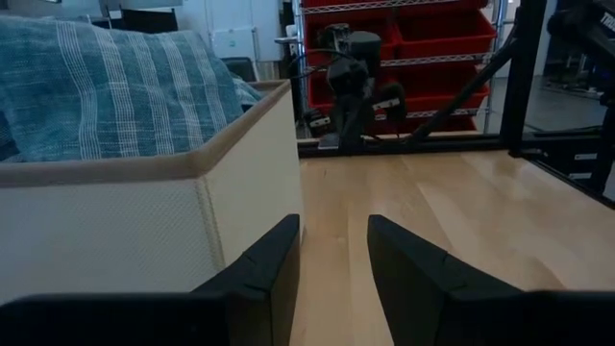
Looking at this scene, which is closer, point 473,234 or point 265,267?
point 265,267

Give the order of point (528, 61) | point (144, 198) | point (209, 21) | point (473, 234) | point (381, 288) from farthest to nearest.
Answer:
point (209, 21)
point (528, 61)
point (473, 234)
point (144, 198)
point (381, 288)

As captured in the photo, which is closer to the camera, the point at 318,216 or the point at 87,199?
the point at 87,199

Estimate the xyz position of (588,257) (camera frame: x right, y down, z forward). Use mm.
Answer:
(317, 92, 350)

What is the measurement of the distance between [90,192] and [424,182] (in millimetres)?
534

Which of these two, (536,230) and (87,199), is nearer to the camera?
(87,199)

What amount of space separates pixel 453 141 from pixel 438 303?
28.95 inches

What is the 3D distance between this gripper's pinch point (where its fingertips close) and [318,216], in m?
0.37

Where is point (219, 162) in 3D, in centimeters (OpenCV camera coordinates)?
(-4.3, -0.6, 14.8)

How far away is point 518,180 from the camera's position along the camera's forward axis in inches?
21.85

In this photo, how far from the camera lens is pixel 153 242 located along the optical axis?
143 millimetres

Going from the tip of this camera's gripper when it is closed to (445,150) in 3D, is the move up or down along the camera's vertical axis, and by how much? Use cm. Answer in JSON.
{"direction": "up", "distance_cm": 7.8}

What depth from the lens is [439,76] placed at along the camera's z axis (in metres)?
2.13

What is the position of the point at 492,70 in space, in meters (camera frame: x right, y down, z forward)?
(0.393, -0.227, 0.664)

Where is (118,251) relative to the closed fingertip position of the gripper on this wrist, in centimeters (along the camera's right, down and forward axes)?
(-10.1, 1.7, 3.6)

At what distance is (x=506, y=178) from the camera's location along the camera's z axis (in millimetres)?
563

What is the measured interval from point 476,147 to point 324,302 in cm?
57.8

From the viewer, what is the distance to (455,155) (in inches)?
27.42

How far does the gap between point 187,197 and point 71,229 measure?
6.1 centimetres

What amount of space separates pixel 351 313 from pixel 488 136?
625 mm

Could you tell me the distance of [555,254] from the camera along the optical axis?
1.177 ft

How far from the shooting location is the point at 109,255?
14.7 cm

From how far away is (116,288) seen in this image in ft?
0.51

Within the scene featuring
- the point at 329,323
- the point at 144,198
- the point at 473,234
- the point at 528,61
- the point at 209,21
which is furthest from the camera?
the point at 209,21

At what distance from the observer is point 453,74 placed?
212.4 centimetres

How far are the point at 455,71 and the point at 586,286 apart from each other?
210.9cm

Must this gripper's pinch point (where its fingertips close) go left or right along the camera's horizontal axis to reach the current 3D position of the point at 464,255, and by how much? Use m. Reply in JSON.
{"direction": "right", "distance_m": 0.174}
